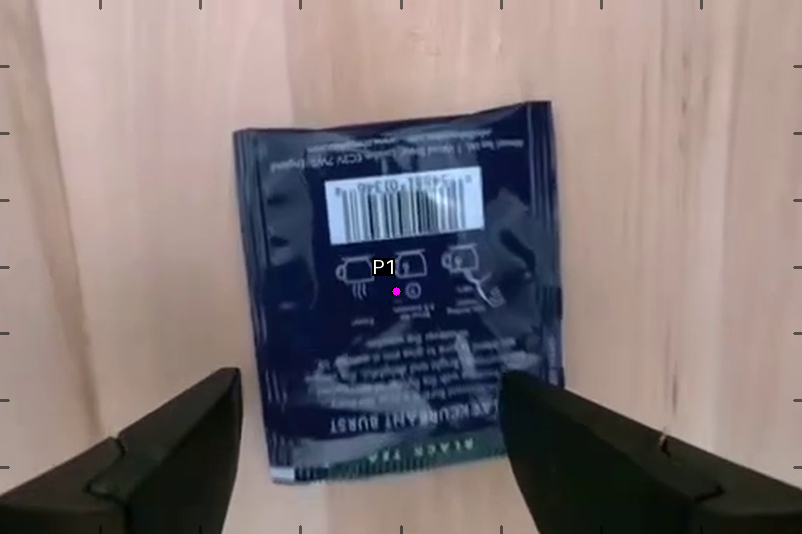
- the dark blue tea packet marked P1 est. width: 6.4 cm
